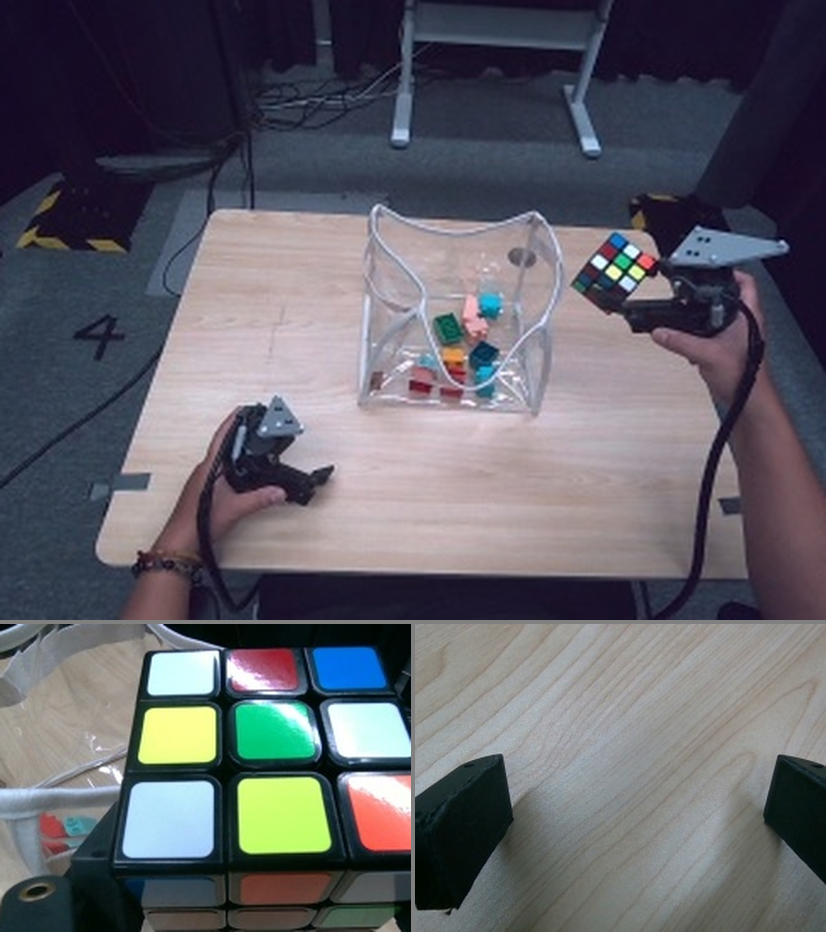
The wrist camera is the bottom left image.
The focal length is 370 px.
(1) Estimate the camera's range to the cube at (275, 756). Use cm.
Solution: 7.4 centimeters
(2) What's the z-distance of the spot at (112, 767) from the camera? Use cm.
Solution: 44.1 centimeters
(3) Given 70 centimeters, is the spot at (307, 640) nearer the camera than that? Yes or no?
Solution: No
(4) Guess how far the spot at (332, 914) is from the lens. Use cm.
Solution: 8.1 centimeters
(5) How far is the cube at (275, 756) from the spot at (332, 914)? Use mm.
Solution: 39 millimeters
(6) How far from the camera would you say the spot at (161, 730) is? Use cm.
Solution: 7.9 centimeters
